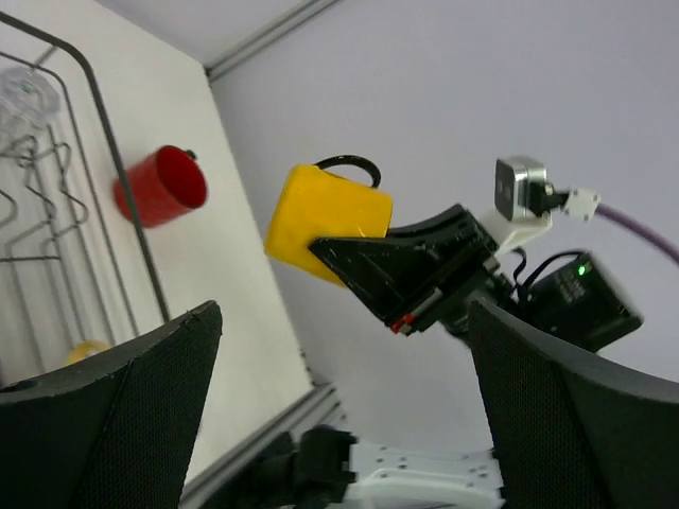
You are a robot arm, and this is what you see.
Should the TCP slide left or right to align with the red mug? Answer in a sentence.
To reach the red mug, the hand has to go left.
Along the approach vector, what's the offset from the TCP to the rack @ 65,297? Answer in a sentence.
In the pointing direction, the distance still to close between the jaws and the rack @ 65,297 is 158 mm.
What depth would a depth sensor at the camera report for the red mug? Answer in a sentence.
In this image, the depth of the red mug is roughly 507 mm.
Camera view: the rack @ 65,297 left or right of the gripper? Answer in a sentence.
Horizontally, the rack @ 65,297 is offset from the gripper to the left.
